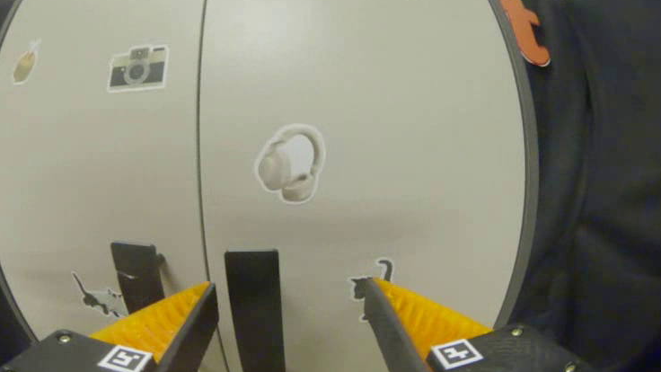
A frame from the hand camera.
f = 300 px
Query: How far away does the point at (506, 21) sit from the point where this was shot in inches? Leave out the unit.
Result: 6.8
Query: Under 10 in from the camera, the cabinet door seen at (358, 131)?
Result: Yes
Query: Depth of the point at (204, 144) from the viewer in inches? Leave out the unit.
Result: 6.0
Query: What's the range from the camera to the point at (200, 192) in inches? Leave out the unit.
Result: 6.1
Query: Compute the depth of the point at (147, 299) in camera coordinates. (in inches) Leave out the unit.
Result: 5.0
